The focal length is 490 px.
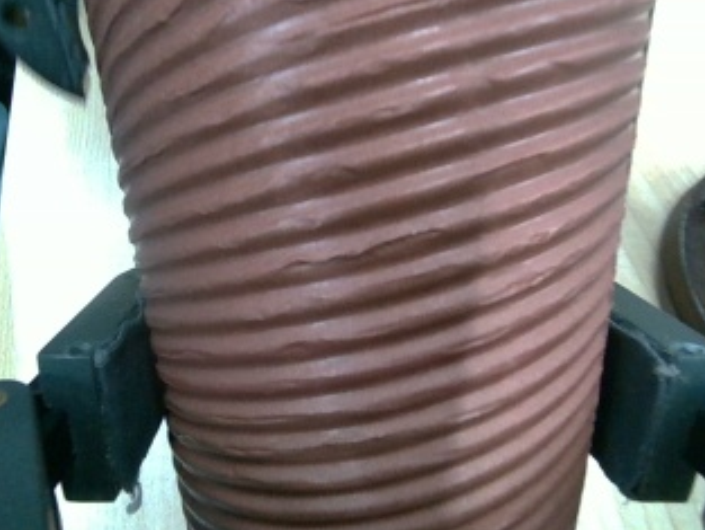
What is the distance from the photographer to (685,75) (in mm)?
220

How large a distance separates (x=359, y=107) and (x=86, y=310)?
0.054 m

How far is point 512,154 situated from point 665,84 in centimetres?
21.5

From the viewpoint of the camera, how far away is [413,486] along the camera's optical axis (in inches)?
2.28

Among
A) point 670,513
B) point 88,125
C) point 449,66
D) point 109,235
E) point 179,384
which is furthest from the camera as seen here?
point 88,125

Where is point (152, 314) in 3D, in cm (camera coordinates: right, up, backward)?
(-2.9, -0.7, -6.8)

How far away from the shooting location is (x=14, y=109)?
8.21 inches

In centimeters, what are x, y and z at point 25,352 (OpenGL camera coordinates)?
(-11.6, -3.1, -16.5)

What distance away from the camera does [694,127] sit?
0.685 ft

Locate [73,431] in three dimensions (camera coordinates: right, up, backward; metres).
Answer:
(-0.038, -0.023, -0.064)

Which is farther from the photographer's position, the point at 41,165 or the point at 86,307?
the point at 41,165

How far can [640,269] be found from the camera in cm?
18.3

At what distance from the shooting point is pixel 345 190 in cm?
4.8

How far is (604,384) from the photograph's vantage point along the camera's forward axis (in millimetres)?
78

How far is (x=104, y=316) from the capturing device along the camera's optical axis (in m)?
0.071

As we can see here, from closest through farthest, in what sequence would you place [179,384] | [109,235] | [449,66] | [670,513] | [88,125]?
[449,66], [179,384], [670,513], [109,235], [88,125]

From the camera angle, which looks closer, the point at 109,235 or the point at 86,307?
the point at 86,307

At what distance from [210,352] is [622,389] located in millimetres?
59

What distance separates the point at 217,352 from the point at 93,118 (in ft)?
0.632

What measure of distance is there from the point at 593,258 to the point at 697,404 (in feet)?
0.088

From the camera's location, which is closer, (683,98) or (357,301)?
(357,301)

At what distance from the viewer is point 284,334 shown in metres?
0.054
